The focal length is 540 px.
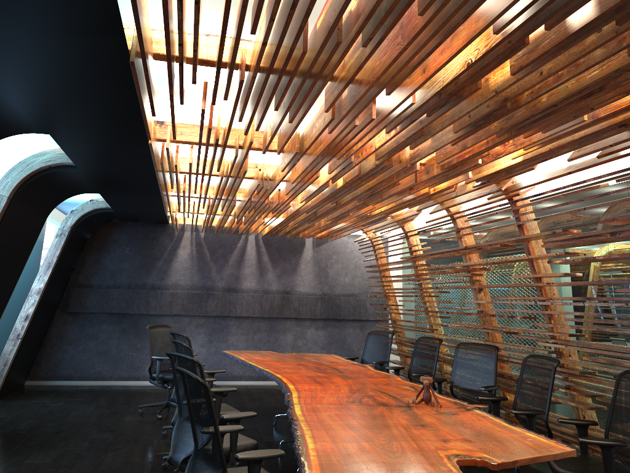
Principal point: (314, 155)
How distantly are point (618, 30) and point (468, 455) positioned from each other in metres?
2.48

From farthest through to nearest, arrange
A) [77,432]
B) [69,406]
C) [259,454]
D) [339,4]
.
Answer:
[69,406] > [77,432] > [259,454] > [339,4]

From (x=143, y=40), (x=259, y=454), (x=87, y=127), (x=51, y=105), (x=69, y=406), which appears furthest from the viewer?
(x=69, y=406)

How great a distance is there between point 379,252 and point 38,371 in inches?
261

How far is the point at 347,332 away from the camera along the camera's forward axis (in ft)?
37.2

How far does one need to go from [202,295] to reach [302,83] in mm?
8562

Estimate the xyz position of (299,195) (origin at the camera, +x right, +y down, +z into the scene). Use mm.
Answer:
(-203, 540, 7274)

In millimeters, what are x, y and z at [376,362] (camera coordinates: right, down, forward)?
(911, 3046, 7950)

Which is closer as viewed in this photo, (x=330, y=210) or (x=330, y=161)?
(x=330, y=161)

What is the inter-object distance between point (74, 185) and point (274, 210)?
9.02ft

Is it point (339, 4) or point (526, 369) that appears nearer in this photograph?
point (339, 4)

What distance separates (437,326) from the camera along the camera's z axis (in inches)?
331

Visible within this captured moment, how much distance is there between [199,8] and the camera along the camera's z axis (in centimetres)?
245

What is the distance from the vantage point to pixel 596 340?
241 inches

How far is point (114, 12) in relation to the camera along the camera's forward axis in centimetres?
275

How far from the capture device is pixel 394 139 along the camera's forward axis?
14.8 feet

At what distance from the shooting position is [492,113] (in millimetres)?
3682

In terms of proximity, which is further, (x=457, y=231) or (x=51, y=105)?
(x=457, y=231)

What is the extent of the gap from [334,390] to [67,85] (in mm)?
3697

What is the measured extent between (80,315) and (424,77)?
372 inches

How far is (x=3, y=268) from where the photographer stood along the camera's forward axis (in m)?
6.54

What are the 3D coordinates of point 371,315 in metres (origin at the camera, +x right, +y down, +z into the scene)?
(1.21, 3.40, 11.52)

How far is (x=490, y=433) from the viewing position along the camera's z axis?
3703mm
